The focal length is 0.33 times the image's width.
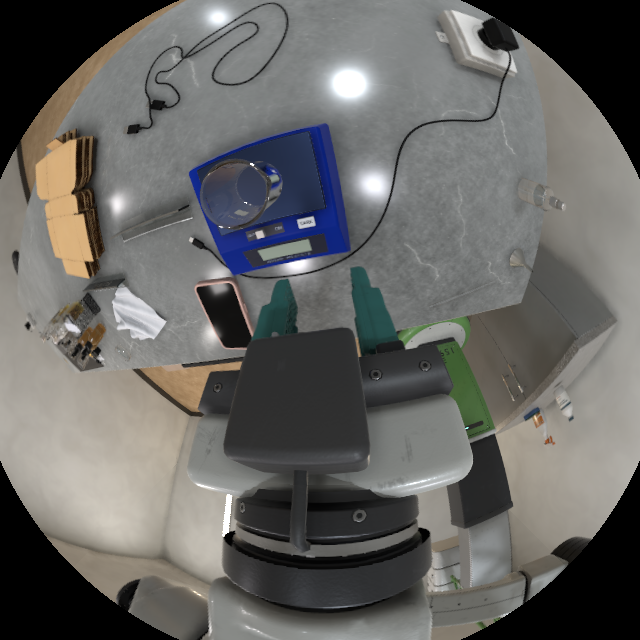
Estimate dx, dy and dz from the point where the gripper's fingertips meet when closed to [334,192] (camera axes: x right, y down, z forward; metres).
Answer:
(0.013, -0.109, 0.035)

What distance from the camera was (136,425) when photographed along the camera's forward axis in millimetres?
1639

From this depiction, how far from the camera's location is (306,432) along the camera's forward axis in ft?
0.120

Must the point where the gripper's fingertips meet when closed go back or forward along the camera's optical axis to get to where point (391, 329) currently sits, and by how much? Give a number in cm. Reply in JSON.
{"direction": "back", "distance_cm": 6.3}

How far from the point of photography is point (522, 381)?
0.656m

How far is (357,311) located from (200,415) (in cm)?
338.2

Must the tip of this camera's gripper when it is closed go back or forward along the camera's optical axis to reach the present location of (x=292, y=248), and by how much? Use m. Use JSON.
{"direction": "forward", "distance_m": 0.080}

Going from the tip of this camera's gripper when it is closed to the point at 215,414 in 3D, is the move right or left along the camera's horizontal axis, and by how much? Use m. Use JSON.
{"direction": "left", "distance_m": 0.041}

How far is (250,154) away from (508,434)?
2368mm

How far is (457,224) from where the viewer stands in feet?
0.774

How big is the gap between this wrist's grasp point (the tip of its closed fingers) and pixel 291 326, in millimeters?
39

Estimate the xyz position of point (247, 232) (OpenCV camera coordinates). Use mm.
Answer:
(-82, -99, 214)

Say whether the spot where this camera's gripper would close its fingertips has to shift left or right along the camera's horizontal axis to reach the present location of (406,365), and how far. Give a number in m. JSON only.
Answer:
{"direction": "right", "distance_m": 0.028}

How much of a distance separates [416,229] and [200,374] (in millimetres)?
2235

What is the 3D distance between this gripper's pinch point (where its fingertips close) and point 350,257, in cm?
14.6

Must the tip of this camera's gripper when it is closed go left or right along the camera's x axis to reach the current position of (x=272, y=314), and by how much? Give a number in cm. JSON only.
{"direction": "left", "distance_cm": 2.9}

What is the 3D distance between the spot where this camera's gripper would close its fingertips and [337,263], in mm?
141

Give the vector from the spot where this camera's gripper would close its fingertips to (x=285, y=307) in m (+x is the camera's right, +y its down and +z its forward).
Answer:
(-0.022, 0.016, -0.032)

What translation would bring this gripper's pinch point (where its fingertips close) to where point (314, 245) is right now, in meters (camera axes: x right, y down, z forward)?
(-0.008, -0.063, 0.079)

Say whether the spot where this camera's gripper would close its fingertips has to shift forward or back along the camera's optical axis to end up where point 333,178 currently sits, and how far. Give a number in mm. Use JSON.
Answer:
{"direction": "forward", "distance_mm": 28}
